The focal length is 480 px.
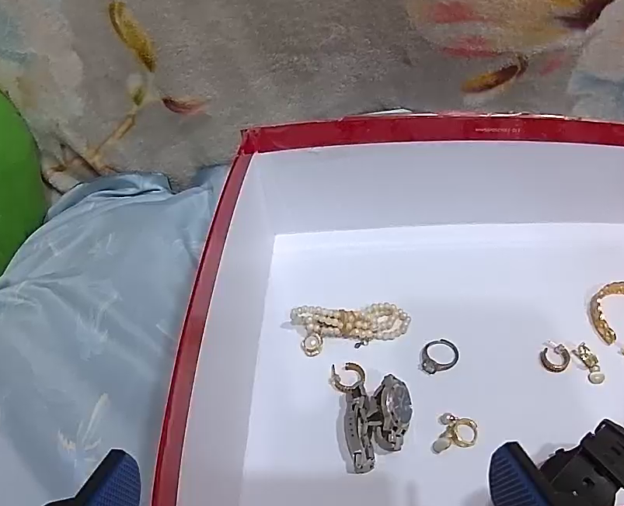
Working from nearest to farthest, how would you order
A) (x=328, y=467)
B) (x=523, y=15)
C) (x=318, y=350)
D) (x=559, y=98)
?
(x=328, y=467) → (x=318, y=350) → (x=523, y=15) → (x=559, y=98)

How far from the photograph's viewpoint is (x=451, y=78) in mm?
357

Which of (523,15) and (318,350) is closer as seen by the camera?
(318,350)

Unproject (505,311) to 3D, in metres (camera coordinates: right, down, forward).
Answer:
(0.120, 0.034, 0.278)

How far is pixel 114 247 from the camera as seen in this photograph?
35.1 cm

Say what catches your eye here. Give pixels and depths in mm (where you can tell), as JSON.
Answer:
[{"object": "red box", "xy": [186, 355], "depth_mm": 175}, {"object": "black watch", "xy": [594, 467], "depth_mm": 139}, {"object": "ring", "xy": [439, 355]}, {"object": "pearl bracelet", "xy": [350, 320]}, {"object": "silver watch", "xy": [377, 421], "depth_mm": 224}]

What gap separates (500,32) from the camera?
1.033 feet

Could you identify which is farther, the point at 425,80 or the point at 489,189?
the point at 425,80

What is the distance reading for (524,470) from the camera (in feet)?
0.293

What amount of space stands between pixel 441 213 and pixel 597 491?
23.0 cm

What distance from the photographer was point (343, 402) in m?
0.246

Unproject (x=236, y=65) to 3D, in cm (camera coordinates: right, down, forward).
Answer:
(-6.1, -15.5, 36.9)

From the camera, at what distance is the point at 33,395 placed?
27.0cm

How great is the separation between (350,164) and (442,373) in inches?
5.78

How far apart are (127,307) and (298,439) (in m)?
0.158

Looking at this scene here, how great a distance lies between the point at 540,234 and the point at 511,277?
54mm

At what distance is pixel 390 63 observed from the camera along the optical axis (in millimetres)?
359

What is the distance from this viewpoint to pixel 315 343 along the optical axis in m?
0.275
